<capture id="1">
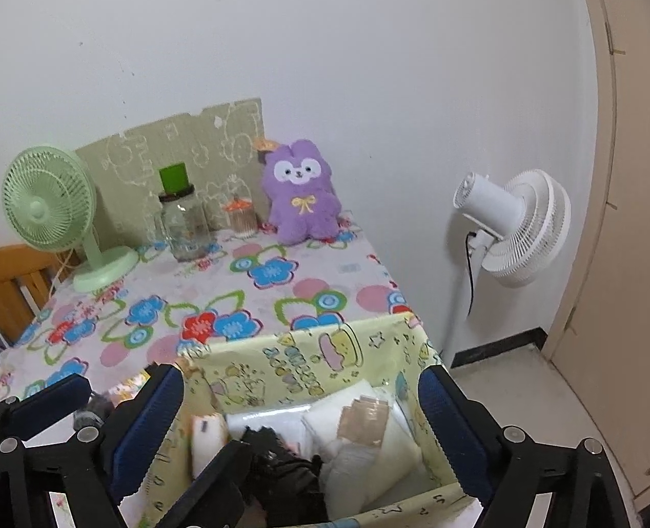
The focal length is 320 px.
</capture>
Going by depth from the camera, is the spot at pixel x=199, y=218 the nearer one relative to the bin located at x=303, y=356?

No

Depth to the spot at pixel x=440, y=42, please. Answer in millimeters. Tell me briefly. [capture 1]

Maybe 575 millimeters.

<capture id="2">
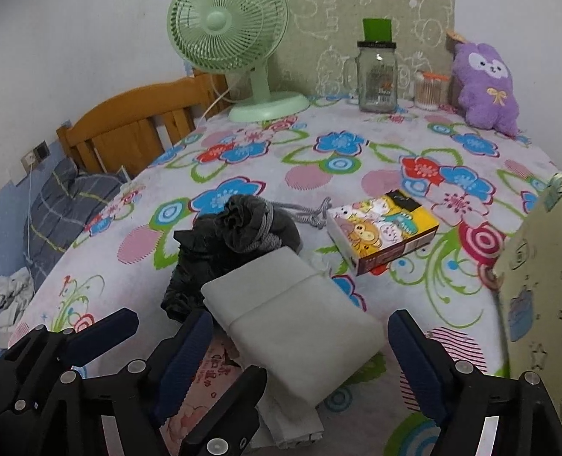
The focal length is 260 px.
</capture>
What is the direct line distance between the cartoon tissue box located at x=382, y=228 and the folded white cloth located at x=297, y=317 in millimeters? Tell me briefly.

About 89 millimeters.

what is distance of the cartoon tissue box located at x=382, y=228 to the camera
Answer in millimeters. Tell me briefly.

Close to 172 millimeters.

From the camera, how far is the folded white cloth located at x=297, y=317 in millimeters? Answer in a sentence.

The depth is 127 millimeters.

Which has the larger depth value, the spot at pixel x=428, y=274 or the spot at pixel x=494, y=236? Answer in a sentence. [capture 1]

The spot at pixel x=428, y=274 lies farther out.

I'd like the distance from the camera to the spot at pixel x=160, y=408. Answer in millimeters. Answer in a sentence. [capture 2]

It's roughly 61 millimeters from the lens.

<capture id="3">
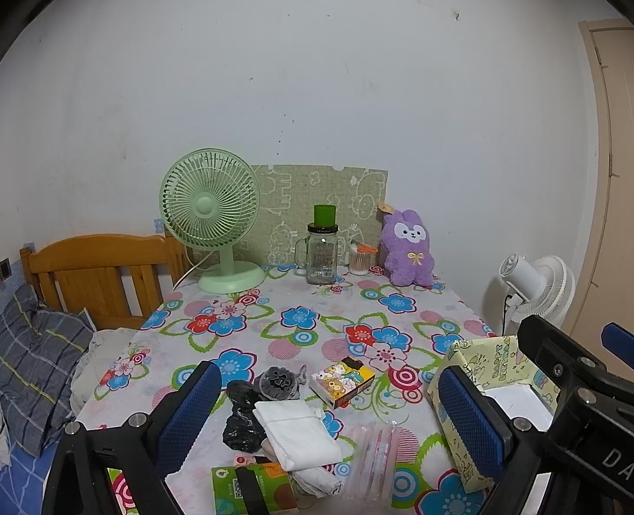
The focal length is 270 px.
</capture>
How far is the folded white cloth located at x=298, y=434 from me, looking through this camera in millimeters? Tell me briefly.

About 219 millimeters from the camera.

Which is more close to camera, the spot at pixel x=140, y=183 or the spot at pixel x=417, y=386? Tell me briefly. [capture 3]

The spot at pixel x=417, y=386, I think.

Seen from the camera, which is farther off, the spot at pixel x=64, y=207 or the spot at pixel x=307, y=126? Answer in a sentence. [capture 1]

That's the spot at pixel x=307, y=126.

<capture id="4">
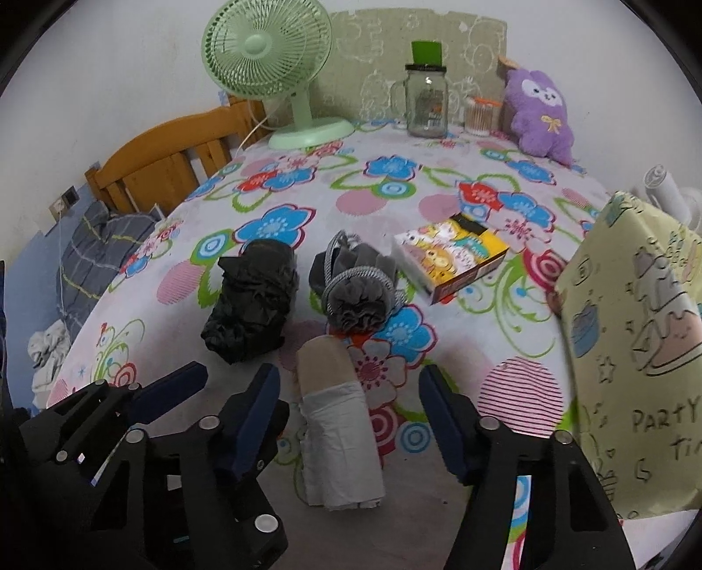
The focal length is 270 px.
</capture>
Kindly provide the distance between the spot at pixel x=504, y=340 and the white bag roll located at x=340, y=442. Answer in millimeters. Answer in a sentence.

I get 116 millimeters.

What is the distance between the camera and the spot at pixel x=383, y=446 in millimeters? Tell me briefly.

122 millimeters from the camera.

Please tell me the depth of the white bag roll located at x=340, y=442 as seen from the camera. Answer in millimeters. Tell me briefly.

Around 109 millimeters.

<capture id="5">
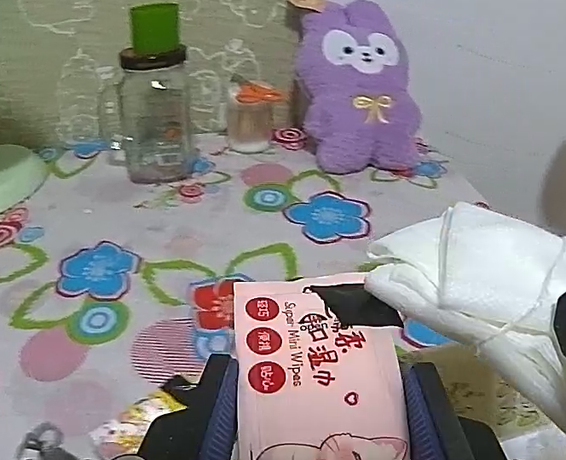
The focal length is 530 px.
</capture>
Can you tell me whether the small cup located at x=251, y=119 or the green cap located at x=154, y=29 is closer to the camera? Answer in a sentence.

The green cap is nearer the lens.

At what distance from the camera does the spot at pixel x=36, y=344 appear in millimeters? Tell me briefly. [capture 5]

350 millimeters from the camera.

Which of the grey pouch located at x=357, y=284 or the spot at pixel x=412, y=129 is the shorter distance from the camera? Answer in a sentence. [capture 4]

The grey pouch located at x=357, y=284 is closer to the camera.

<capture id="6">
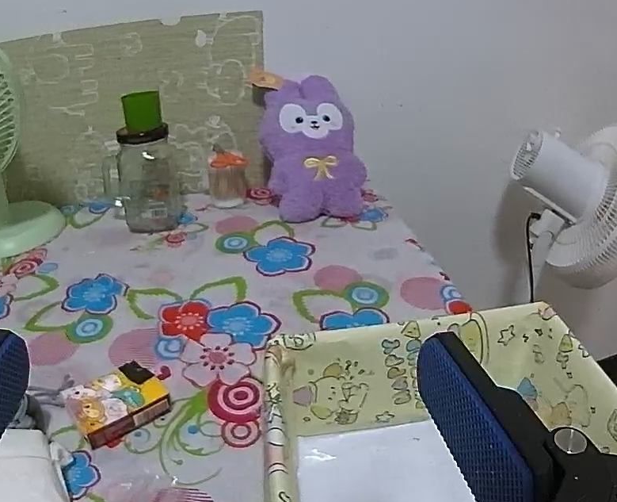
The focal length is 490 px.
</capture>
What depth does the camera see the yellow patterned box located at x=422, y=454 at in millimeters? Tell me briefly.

Close to 312 millimeters.

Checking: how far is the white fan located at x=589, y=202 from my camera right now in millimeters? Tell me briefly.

Estimated at 708 millimeters.

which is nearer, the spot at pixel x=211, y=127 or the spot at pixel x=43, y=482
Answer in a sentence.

The spot at pixel x=43, y=482 is in front.

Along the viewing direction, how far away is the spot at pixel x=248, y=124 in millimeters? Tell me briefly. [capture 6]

749 millimeters from the camera.

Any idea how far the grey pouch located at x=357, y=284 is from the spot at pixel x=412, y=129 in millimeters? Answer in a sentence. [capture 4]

My estimate is 404 millimeters.

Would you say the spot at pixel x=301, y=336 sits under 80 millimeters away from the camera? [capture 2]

No

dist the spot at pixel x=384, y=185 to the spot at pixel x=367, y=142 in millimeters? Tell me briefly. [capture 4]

Straight line: 183 millimeters.

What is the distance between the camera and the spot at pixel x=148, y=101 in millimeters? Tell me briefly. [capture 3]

About 589 millimeters from the camera.

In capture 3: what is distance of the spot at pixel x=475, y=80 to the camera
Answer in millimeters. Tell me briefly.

Close to 615 millimeters.

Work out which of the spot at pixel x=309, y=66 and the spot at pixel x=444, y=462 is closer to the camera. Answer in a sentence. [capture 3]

The spot at pixel x=444, y=462 is closest.

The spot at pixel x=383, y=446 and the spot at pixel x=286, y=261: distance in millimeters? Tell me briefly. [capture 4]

roughly 140 millimeters

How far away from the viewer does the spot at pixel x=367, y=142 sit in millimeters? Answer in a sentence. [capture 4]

It's roughly 405 millimeters from the lens.

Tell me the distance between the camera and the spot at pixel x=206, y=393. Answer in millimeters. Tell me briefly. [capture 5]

103 millimeters, roughly.

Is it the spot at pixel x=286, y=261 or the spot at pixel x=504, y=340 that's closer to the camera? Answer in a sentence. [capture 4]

The spot at pixel x=504, y=340 is closer to the camera.

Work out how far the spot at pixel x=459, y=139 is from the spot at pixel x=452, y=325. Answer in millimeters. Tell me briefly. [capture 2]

Looks like 327 millimeters.

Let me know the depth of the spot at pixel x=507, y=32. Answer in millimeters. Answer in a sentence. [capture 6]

It's about 758 millimeters away.

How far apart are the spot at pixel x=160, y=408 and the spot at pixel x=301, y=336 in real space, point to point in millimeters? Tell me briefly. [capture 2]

Straight line: 75 millimeters.

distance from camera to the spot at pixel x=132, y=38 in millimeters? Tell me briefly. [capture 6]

Somewhere near 651 millimeters.

